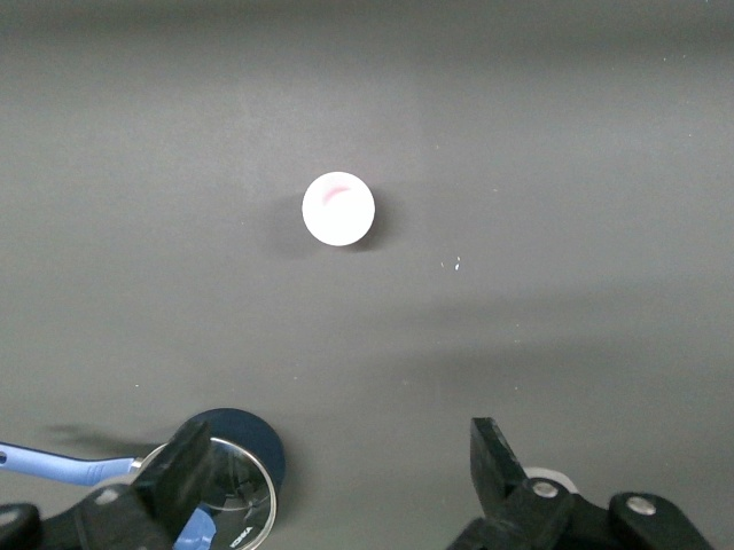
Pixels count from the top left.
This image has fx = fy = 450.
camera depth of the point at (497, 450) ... 0.124 meters
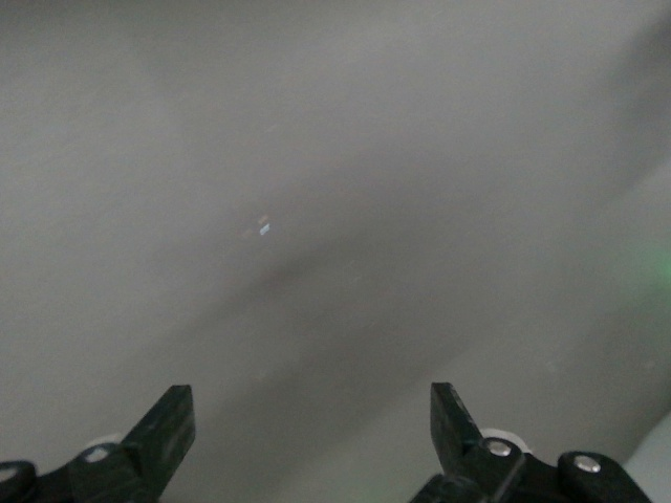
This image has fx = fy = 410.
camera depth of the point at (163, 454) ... 0.125 meters
